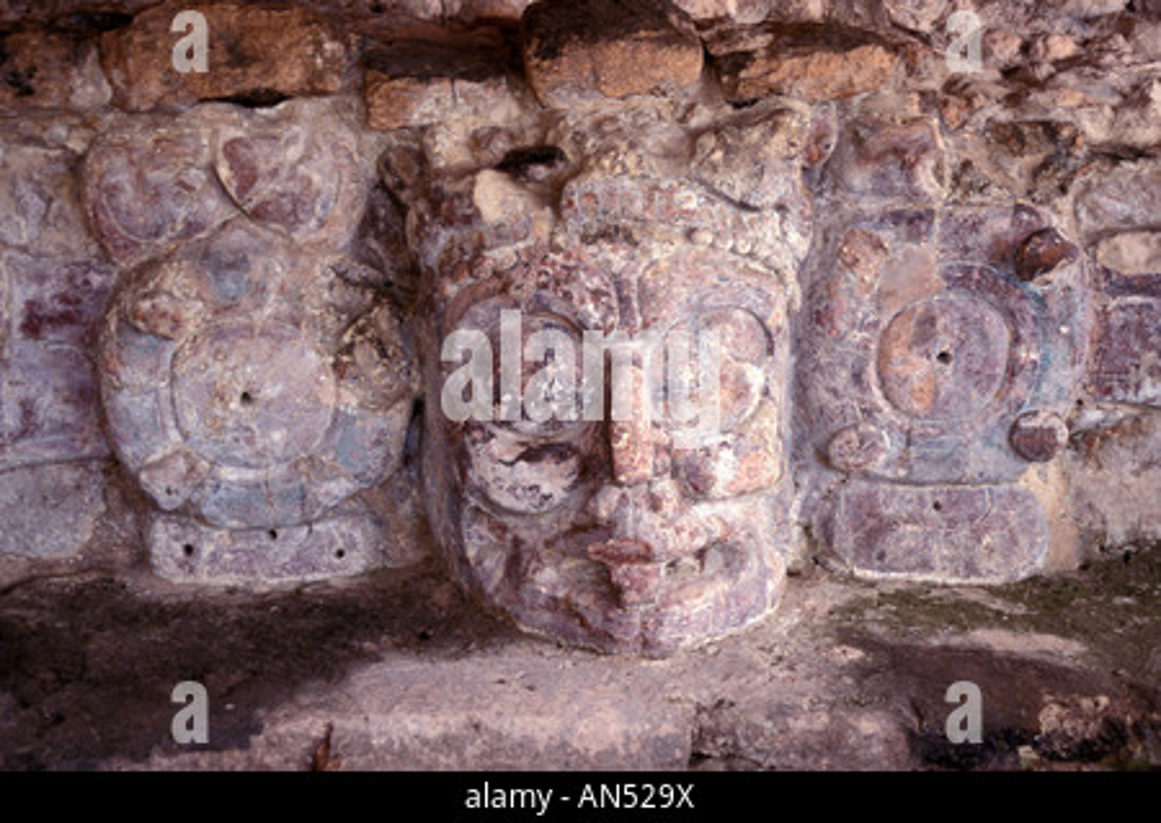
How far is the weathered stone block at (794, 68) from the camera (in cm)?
231.4
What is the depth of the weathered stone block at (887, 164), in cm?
248.2
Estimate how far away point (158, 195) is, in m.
2.420
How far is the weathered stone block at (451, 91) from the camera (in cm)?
234.2
